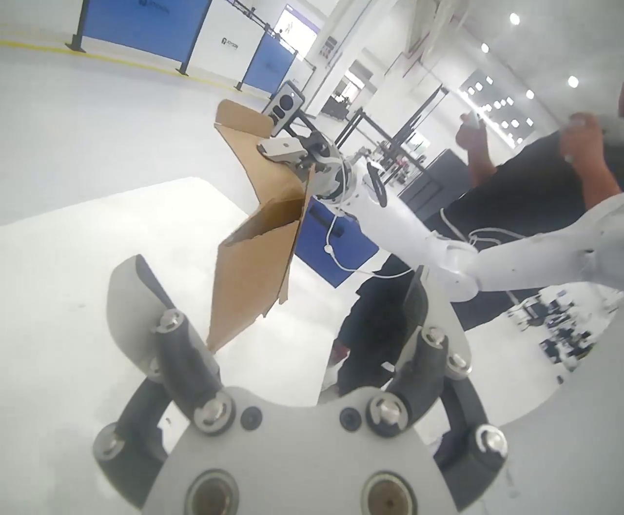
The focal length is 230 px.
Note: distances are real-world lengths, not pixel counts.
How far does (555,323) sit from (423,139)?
16.711 feet

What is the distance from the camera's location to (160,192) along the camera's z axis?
0.568m

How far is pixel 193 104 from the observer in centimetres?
276.8

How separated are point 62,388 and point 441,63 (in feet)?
27.080

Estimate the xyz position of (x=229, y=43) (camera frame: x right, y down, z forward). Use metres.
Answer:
(-1.135, -3.276, 3.388)

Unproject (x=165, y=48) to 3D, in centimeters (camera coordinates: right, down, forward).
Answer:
(-170.9, -260.1, 269.4)

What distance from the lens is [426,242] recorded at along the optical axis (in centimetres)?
45.2

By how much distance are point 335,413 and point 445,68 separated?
8143 millimetres

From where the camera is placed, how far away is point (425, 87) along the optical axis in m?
5.845

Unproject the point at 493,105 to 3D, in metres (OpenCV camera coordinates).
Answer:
(4.623, -3.694, 5.303)

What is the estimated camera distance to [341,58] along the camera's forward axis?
5241 millimetres

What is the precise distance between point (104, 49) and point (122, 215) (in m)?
3.234

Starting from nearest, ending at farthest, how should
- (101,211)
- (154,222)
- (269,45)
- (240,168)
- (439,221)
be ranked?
(101,211)
(154,222)
(439,221)
(240,168)
(269,45)

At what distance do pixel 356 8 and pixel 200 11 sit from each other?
3953 millimetres

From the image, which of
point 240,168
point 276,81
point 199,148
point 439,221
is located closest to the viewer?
point 439,221

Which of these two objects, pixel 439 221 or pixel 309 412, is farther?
pixel 439 221

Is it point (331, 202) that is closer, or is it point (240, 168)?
point (331, 202)

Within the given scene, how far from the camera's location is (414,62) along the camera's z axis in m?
5.746

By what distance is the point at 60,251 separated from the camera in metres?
0.350

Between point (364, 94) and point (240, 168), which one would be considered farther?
point (364, 94)

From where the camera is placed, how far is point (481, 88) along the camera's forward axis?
207.79 inches

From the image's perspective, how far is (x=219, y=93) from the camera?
353.9 centimetres

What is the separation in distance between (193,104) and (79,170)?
203.7cm
